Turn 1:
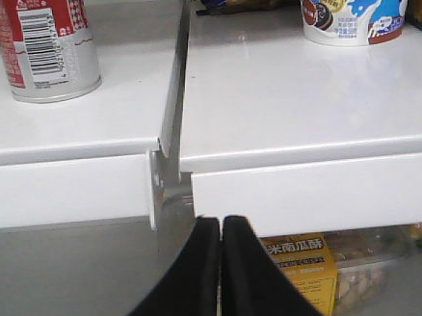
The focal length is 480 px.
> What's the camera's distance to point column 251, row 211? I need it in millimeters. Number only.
195
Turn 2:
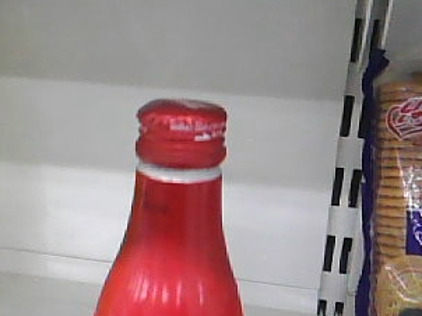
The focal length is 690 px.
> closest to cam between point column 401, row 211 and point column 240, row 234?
point column 401, row 211
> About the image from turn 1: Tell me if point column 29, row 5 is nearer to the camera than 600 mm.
Yep.
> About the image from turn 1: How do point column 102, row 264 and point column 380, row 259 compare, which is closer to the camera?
point column 380, row 259
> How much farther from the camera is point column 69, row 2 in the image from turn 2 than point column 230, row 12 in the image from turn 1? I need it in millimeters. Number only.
65
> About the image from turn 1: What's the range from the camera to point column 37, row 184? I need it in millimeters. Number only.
217
